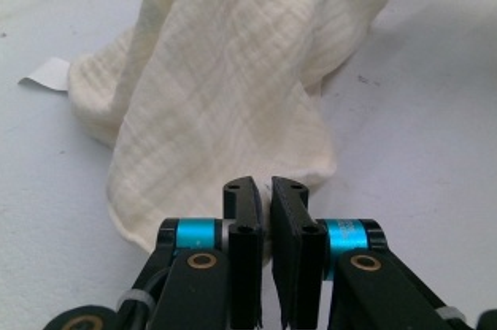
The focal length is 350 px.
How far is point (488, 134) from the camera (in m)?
0.206
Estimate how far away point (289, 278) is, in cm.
8.0
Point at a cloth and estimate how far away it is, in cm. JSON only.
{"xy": [226, 102], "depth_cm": 16.5}
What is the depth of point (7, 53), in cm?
26.4
